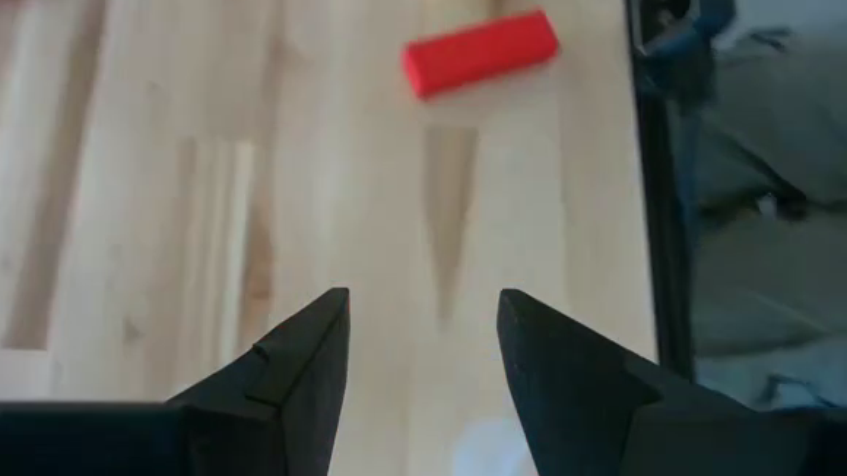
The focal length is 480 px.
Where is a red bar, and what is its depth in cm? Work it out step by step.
Pixel: (449, 60)
Edge pixels: (406, 74), (552, 29)
Size in pixels = √((552 - 406)² + (74 - 29)²) = 153 px
True size ≈ 9.3 cm
Distance from the camera = focal length · true size / size in pixels = 480 · 9.3 / 153 = 29.2 cm
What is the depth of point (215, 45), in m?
0.268
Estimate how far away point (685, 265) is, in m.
0.276
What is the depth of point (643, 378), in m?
0.067
